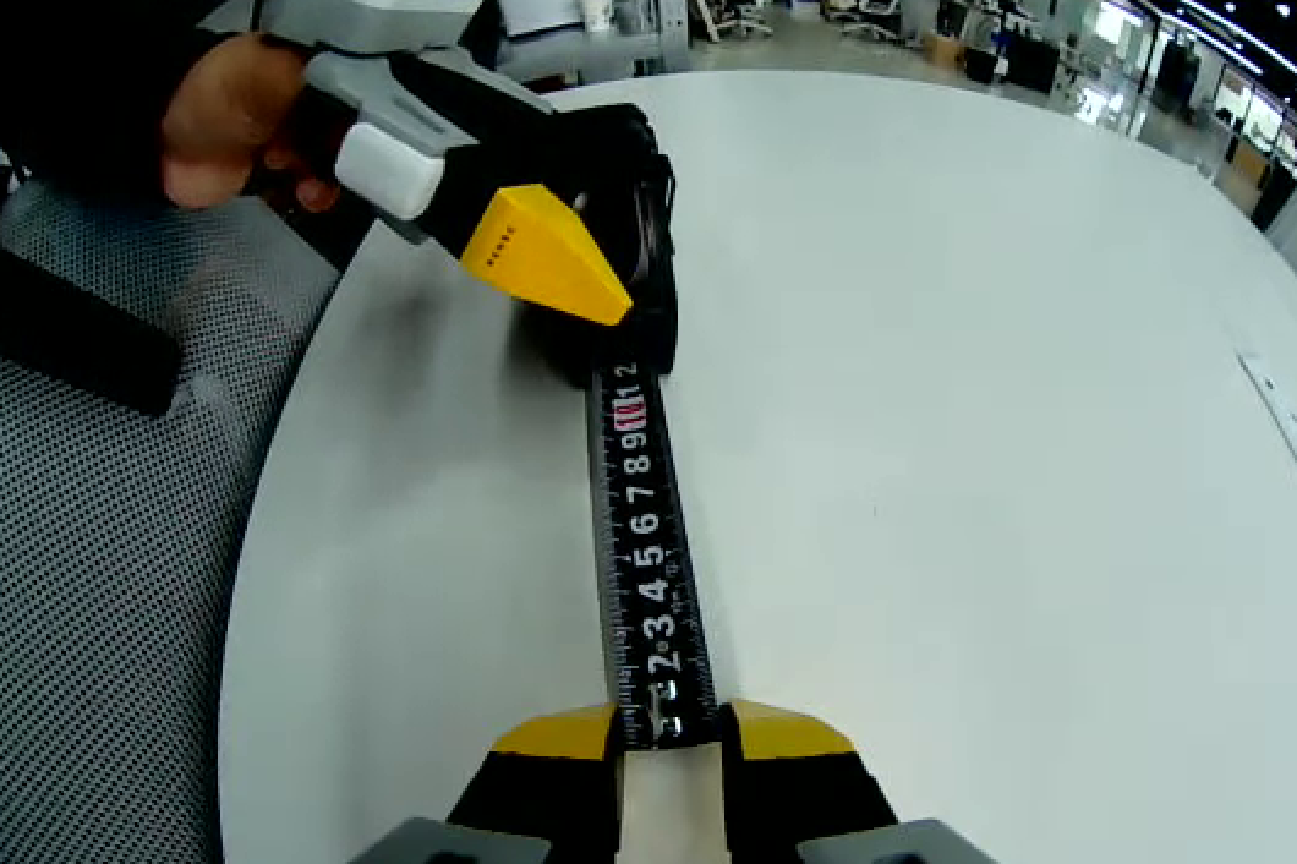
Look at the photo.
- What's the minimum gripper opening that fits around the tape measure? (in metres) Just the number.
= 0.025
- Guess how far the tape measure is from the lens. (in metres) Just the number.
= 0.122
